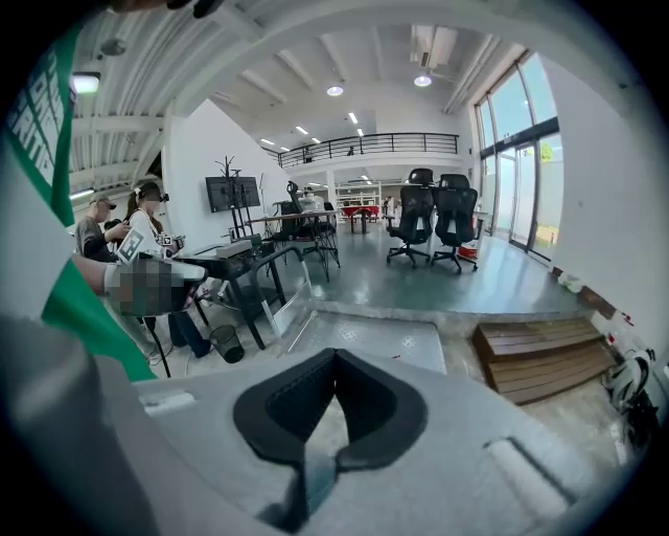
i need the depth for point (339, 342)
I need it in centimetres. about 108.0 cm
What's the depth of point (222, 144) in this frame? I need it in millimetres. about 2337 mm
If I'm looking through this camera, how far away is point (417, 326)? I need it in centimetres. about 113.9 cm
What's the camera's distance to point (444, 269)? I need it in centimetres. about 178.6 cm
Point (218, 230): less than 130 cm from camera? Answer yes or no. no
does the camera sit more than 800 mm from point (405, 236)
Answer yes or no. yes
